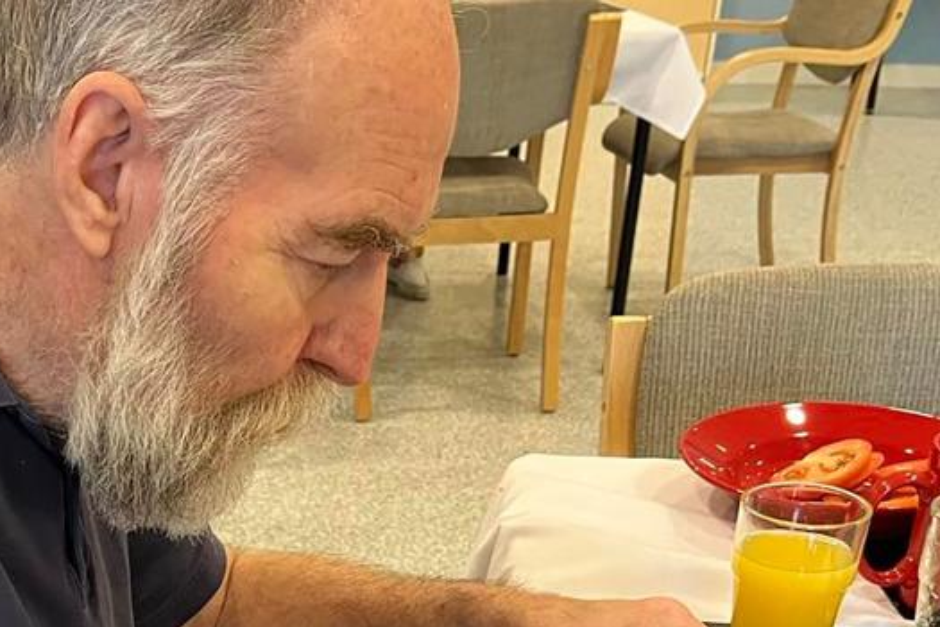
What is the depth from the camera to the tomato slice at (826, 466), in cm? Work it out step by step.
Edge pixels: (772, 482), (878, 453)
Real size across the view ≈ 9.3 cm
Apparent size = √((878 - 772)² + (482 - 453)²) = 110 px
Focal length ≈ 1490 px
Distance from the camera = focal length · real size / apparent size = 1490 · 9.3 / 110 = 126.0 cm
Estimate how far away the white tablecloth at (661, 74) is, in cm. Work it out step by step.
Edge pixels: (615, 52), (704, 97)
Real size across the view ≈ 22.8 cm
Apparent size = √((704 - 615)² + (97 - 52)²) = 100 px
Distance from the camera = focal length · real size / apparent size = 1490 · 22.8 / 100 = 339.7 cm
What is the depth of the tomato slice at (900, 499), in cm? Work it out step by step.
Edge pixels: (876, 506), (919, 499)
Real size across the view ≈ 3.4 cm
Apparent size = √((919 - 876)² + (506 - 499)²) = 44 px
Distance from the camera = focal length · real size / apparent size = 1490 · 3.4 / 44 = 115.1 cm
